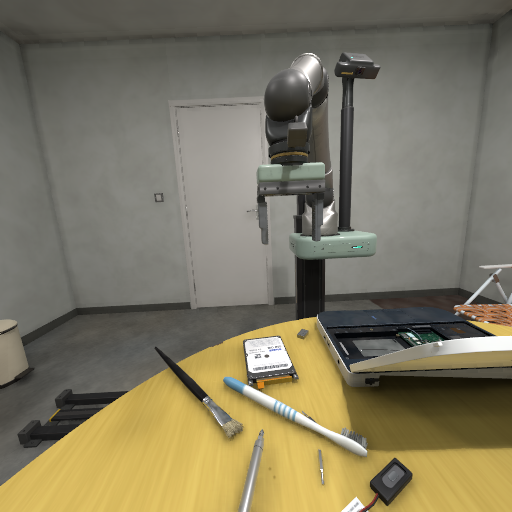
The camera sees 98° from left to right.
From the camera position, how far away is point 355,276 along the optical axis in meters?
2.375

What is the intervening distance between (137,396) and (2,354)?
1801 mm

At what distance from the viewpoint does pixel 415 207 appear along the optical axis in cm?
224.8

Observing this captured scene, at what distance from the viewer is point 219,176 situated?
2161 millimetres

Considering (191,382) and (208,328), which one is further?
(208,328)

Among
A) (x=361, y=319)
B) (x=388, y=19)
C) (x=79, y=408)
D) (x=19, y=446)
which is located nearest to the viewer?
(x=361, y=319)

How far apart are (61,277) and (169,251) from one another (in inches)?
43.52

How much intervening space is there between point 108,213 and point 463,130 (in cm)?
357.7

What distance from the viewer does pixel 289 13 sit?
5.767 feet

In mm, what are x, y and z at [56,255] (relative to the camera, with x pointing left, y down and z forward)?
(1986, -5, 2183)

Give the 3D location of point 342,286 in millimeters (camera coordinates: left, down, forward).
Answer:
(-944, 333, 2394)

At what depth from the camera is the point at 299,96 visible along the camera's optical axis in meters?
0.327

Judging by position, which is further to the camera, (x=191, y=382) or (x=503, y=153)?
(x=503, y=153)

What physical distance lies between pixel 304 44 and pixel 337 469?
2755mm

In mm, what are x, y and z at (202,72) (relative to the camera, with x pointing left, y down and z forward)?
(485, -1664, 1989)

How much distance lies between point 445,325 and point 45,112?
10.387 feet

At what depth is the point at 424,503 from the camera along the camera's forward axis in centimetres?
17.7

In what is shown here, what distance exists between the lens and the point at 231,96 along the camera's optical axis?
6.658 ft

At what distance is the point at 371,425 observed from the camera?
243 mm

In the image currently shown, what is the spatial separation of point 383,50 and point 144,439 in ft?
9.779

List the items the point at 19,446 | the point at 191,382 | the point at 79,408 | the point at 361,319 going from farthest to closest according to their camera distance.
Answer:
1. the point at 79,408
2. the point at 19,446
3. the point at 361,319
4. the point at 191,382

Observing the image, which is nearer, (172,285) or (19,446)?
(19,446)

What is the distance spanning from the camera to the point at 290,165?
1.166 feet
